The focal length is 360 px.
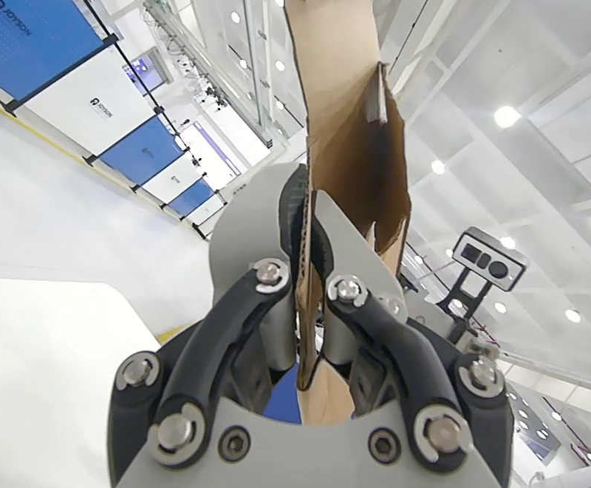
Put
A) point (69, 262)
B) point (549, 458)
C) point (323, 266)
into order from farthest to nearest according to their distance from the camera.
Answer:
1. point (549, 458)
2. point (69, 262)
3. point (323, 266)

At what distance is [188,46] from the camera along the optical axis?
6.004 metres

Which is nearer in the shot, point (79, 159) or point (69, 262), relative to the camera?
point (69, 262)

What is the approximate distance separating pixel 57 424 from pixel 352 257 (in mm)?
399

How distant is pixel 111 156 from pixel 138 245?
141.5 cm

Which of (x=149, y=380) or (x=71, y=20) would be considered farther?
(x=71, y=20)

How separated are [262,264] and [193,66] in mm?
7130

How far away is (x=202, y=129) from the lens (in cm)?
634.3

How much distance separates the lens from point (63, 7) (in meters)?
2.530

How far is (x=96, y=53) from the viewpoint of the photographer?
312.6cm

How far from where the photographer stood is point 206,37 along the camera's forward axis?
248.07 inches

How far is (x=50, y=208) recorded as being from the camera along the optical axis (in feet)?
8.201

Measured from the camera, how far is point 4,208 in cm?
197.6

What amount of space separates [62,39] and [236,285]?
3723 millimetres

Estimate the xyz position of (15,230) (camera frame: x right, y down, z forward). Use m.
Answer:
(-1.539, -0.071, 1.939)

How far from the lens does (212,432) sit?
66mm

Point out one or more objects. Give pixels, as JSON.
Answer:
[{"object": "carton", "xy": [351, 123]}]

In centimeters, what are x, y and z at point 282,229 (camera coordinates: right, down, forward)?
(-0.4, -0.4, 10.9)
